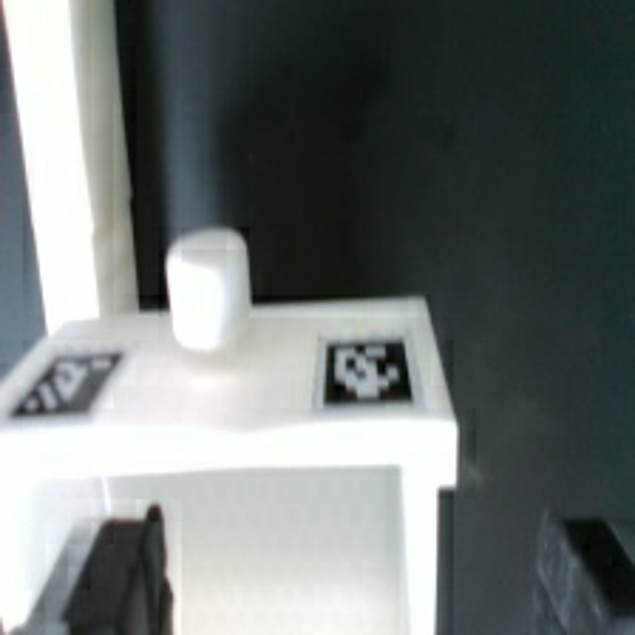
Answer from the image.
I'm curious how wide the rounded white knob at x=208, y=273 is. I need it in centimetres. roughly 1.8cm
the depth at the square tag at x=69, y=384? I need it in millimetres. roughly 114mm
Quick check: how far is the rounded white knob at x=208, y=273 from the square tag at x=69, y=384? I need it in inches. roughly 1.7in
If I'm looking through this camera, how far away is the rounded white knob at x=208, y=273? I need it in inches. roughly 3.9in
